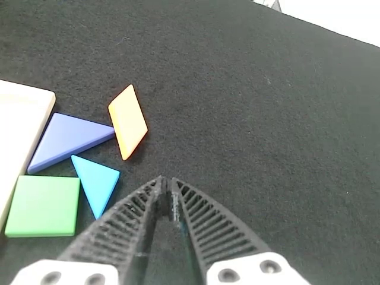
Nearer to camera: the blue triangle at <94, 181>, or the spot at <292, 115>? the blue triangle at <94, 181>
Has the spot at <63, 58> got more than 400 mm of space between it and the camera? no
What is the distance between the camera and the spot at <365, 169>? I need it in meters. 0.266 m
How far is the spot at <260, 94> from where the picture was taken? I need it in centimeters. 27.4 cm
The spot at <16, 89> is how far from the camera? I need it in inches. 7.7 in
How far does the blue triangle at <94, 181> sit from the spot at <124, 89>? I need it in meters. 0.086 m
